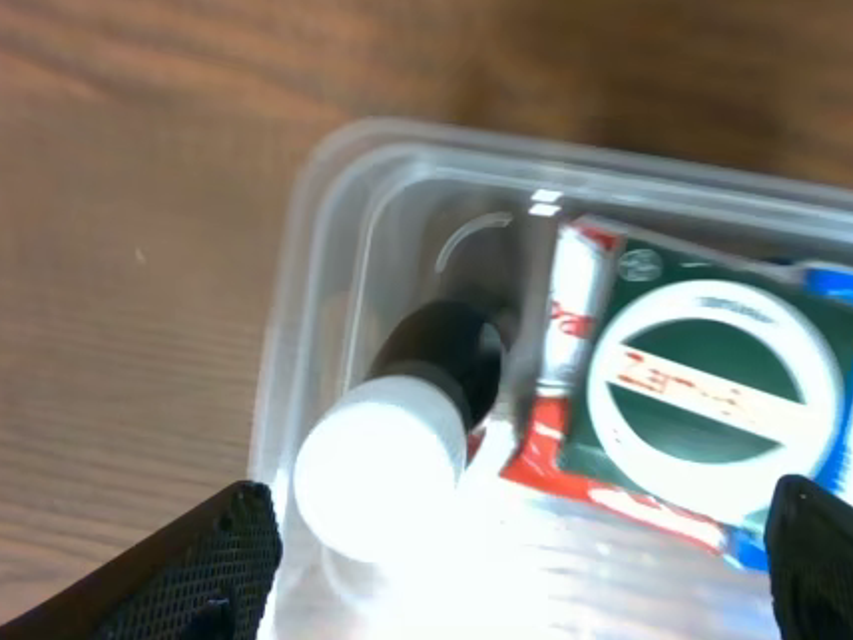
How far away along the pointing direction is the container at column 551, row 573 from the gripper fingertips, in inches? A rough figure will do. around 4 inches
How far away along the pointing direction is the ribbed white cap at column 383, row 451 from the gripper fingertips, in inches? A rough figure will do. around 1 inch
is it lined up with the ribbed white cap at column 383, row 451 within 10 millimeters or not no
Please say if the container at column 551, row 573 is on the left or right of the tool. right
